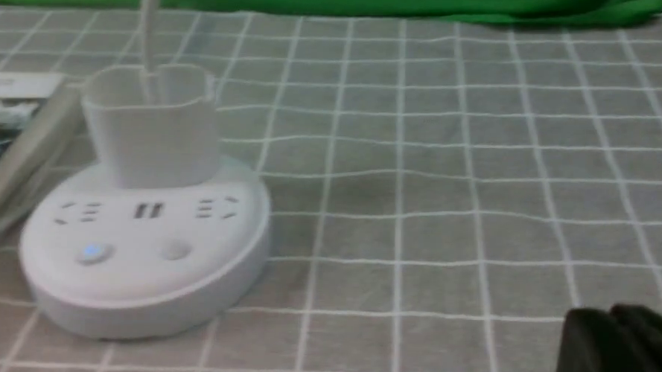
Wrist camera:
**If you stretched a string from the point at [415, 21] straight to the point at [219, 325], how long would it be (m)? Reply in plain English.**
A straight line from the point at [415, 21] to the point at [219, 325] would be 0.376 m long.

**The point at [595, 263] is how far from the camera (m)? Reply in plain English.**
The point at [595, 263] has a depth from the camera of 0.387 m.

**I want the one farther from the camera, the point at [219, 325] or the point at [415, 21]. Reply in plain English.**
Out of the point at [219, 325] and the point at [415, 21], the one further from the camera is the point at [415, 21].

**the point at [517, 37] further from lens than the point at [369, 217]
(yes/no)**
Yes

